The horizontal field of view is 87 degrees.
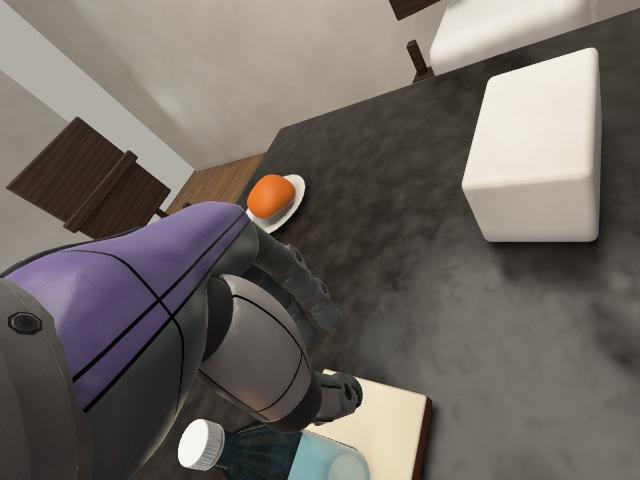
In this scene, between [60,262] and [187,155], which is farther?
[187,155]

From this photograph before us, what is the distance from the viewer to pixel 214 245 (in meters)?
0.10

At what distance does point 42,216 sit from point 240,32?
375.6 cm

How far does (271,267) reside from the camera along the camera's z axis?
0.16 metres

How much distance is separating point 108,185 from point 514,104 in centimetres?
150.3

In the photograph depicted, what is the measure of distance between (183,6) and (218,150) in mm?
1443

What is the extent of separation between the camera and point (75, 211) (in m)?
1.34

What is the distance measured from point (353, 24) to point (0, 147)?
4.45m

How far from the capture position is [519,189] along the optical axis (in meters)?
0.39

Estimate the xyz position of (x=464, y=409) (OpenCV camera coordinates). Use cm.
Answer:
(16.8, 19.7, 39.2)

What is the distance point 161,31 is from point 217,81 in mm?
480

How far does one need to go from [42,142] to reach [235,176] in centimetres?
289.4

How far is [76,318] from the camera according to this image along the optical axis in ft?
0.18

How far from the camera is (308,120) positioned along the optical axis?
1116 millimetres

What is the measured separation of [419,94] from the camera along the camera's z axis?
0.83m

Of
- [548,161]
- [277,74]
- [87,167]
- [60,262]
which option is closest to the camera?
[60,262]

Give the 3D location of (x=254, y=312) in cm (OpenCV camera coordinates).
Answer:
(-1.7, 1.9, 9.0)

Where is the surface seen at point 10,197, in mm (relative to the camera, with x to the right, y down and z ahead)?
(-3686, -506, 4022)

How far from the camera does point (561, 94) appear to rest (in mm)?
408

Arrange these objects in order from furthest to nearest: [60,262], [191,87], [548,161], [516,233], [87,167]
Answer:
[191,87], [87,167], [516,233], [548,161], [60,262]

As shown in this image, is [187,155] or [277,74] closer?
[277,74]

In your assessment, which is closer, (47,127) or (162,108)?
(162,108)

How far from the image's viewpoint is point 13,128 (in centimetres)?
404.5
